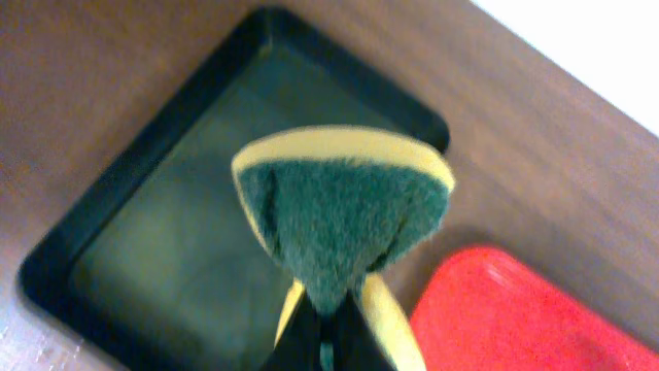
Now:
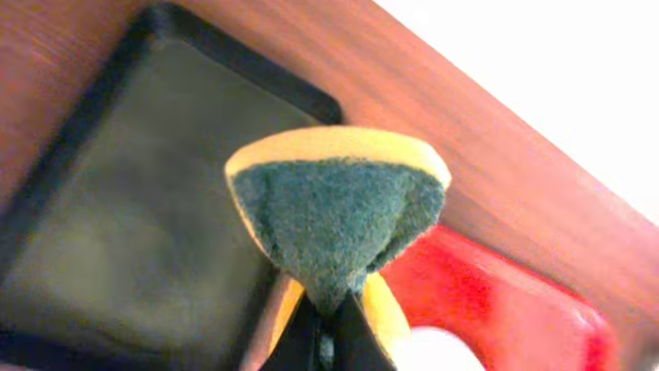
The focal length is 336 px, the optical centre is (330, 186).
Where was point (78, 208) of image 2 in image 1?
[161, 198]
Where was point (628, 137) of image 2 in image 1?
out of view
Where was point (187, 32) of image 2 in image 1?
[290, 39]
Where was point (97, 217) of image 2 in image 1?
[175, 210]
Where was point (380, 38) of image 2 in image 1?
[500, 56]
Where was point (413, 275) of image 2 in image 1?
[516, 348]
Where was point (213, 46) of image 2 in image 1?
[313, 54]
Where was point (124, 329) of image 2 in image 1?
[176, 330]
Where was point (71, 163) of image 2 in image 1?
[163, 154]
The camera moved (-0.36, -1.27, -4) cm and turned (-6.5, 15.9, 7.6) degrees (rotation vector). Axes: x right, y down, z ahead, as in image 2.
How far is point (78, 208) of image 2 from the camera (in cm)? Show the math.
In image 1: (161, 198)
Lens distortion: small
Without the rotation = (161, 198) rotated by (6.5, -15.9, -7.6) degrees = (23, 192)
Shift in x = 23 - 78 = -55 px
Pixels from centre = 23 - 330 = -307 px
Depth = (focal length · move right - pixels from centre · move ahead) / shift = (336 · (-0.36) - (-307) · (-4)) / (-55) = (-120.96 - 1228) / (-55) = -1348.96 / (-55) = 24.5 cm
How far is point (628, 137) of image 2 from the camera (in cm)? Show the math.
In image 1: out of view, so can't triangulate
Depth ≈ 40.8 cm
